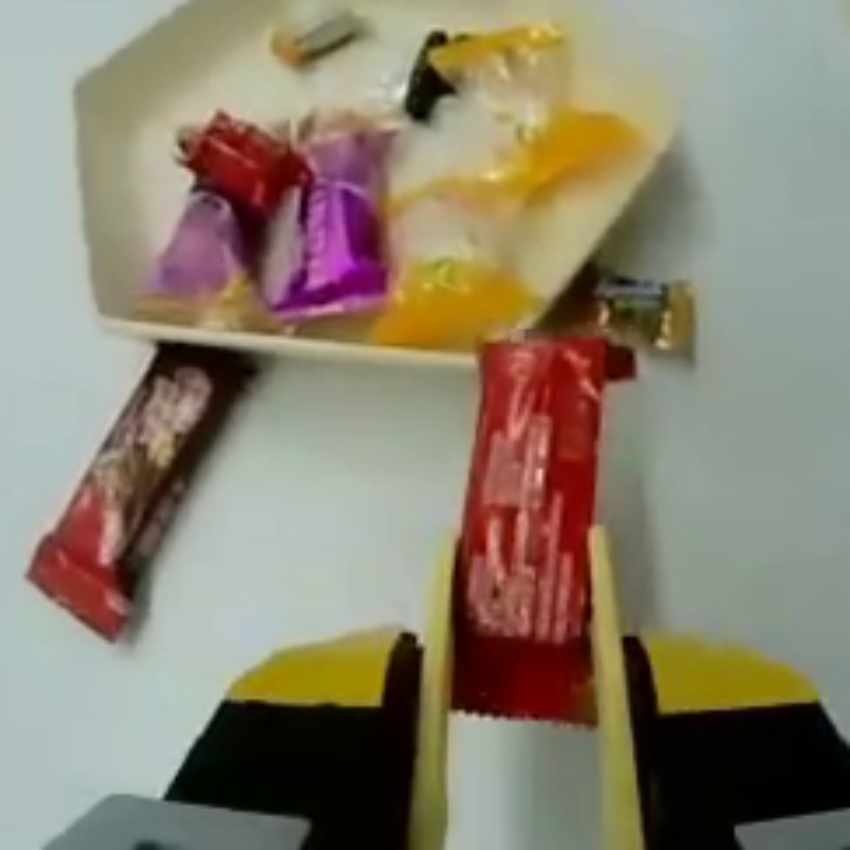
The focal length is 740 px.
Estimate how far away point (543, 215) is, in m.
0.241
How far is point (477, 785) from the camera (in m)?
0.163
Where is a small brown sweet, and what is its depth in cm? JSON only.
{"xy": [645, 316], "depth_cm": 22.8}
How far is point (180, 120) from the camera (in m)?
0.266
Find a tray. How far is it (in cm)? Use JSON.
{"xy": [124, 159], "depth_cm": 24.7}
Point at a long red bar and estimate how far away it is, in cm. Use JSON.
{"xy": [536, 522], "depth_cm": 14.5}
